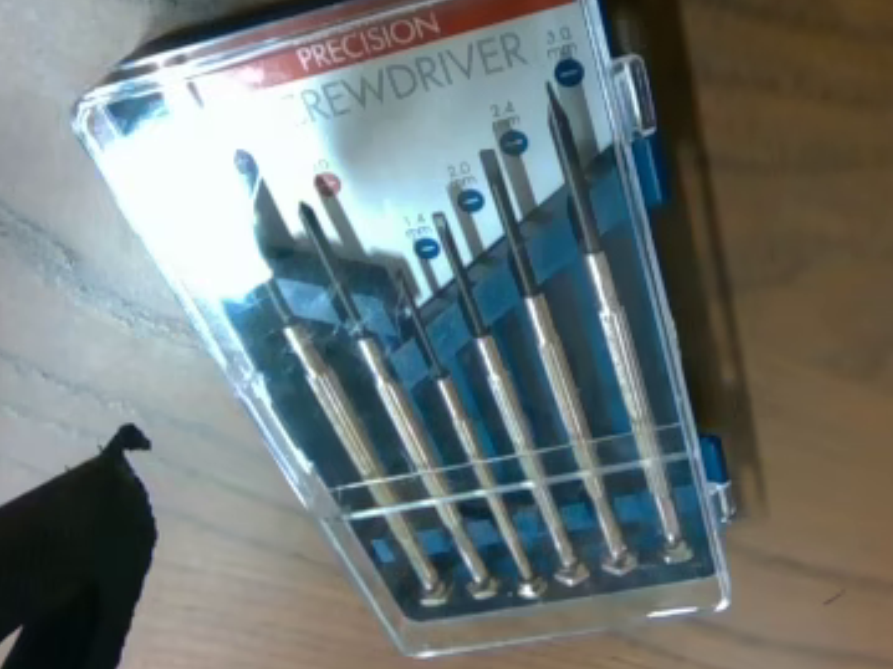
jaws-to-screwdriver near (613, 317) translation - Right by 14 millimetres, up by 3 millimetres, forward by 42 millimetres
